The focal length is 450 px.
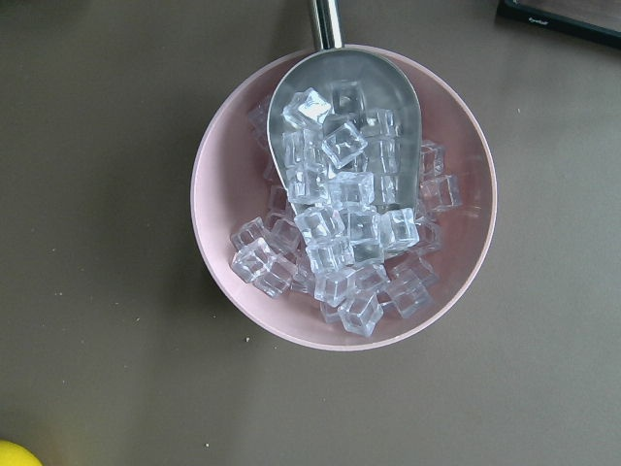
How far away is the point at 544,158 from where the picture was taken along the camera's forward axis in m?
0.377

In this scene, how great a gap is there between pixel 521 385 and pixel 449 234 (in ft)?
0.511

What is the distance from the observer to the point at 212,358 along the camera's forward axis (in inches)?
15.43

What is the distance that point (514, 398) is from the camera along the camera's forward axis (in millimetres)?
379

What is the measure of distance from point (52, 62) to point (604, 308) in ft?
1.711

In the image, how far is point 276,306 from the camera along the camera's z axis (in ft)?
1.071

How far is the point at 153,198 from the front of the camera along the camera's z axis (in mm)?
394

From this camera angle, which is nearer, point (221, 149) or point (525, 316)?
point (221, 149)

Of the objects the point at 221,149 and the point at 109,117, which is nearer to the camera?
the point at 221,149

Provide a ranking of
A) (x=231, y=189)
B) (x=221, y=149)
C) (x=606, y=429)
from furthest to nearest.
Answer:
1. (x=606, y=429)
2. (x=231, y=189)
3. (x=221, y=149)

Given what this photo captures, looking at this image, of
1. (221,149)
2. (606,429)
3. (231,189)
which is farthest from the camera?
(606,429)

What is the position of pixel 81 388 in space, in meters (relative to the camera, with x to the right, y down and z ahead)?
(-0.205, 0.140, 0.397)

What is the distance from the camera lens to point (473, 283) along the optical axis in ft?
1.250

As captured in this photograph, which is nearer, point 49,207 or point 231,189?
point 231,189

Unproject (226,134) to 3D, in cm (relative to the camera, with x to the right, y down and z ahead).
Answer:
(-5.9, -6.7, 31.1)

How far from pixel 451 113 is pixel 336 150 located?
0.270ft

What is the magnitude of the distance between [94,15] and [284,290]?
0.974 feet

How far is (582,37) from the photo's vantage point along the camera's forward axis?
37.3 centimetres

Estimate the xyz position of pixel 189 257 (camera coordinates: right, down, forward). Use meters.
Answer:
(-0.107, 0.023, 0.393)

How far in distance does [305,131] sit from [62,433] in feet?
1.130

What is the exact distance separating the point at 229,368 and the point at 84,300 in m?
0.142

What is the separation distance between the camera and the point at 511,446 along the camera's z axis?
380 millimetres

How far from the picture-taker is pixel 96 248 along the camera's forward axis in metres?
0.396
